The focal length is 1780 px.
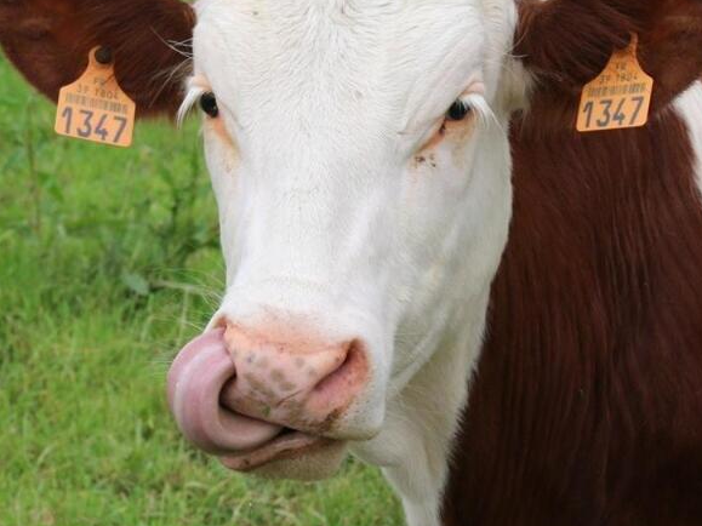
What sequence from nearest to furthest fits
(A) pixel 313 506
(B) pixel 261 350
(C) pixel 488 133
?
1. (B) pixel 261 350
2. (C) pixel 488 133
3. (A) pixel 313 506

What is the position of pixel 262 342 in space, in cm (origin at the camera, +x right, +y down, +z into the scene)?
(-10, 9, 204)

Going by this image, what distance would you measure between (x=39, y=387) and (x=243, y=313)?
2687 millimetres

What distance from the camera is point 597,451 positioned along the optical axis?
2664mm

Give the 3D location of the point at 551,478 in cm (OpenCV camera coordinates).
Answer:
(30, 32, 269)

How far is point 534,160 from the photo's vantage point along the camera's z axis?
2706mm

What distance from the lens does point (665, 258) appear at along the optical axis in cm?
270

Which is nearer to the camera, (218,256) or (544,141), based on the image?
(544,141)

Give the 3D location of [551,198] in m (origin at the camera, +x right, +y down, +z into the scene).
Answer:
(0.30, -0.10, 2.72)

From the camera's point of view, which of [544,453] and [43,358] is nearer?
[544,453]

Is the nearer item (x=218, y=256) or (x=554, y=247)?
(x=554, y=247)

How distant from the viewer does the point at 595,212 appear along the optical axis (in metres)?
2.73

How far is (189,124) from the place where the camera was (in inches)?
231

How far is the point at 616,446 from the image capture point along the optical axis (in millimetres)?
2652

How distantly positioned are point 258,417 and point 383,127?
421 mm

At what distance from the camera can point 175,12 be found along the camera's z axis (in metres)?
2.65

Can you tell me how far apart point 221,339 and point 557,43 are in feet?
2.47

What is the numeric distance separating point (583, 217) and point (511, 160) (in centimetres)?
16

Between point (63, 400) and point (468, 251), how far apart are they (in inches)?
92.7

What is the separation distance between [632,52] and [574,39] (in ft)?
0.28

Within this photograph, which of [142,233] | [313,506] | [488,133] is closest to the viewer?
[488,133]

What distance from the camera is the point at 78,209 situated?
5596 mm

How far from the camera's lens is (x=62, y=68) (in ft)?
9.15
